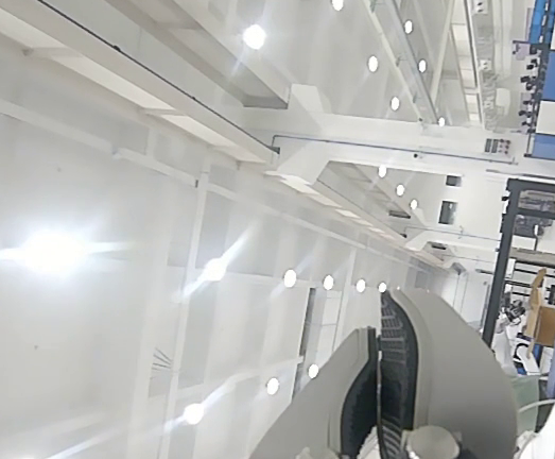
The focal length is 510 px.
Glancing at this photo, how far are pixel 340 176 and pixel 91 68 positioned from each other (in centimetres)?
339.6

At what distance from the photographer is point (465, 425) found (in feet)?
0.300

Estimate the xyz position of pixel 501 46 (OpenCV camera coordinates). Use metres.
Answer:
(2.718, -2.213, 6.210)

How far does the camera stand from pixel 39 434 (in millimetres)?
3756

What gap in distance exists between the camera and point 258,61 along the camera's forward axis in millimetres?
4930

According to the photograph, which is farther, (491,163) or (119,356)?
(491,163)

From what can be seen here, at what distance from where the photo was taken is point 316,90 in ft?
17.771

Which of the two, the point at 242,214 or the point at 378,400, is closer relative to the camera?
the point at 378,400

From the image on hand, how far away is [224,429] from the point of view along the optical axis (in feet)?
17.377

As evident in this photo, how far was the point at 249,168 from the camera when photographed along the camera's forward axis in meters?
5.399

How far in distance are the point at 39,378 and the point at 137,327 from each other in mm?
881

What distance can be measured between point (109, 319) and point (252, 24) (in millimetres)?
2817

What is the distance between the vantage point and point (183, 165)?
470.7 centimetres

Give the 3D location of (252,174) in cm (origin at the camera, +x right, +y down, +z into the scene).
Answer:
(-20.6, -55.3, 548.9)

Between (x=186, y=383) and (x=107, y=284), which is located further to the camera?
(x=186, y=383)

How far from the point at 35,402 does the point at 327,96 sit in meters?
4.175

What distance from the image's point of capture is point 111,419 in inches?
166.28

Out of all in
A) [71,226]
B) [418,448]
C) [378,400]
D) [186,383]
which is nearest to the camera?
[418,448]

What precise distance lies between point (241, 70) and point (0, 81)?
206.0 centimetres

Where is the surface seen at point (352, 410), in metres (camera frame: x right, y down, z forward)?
(0.016, 0.038, 0.103)

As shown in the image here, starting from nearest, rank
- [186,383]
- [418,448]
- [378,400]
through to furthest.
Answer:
1. [418,448]
2. [378,400]
3. [186,383]

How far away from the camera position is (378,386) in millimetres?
114

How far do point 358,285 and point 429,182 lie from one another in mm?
1742
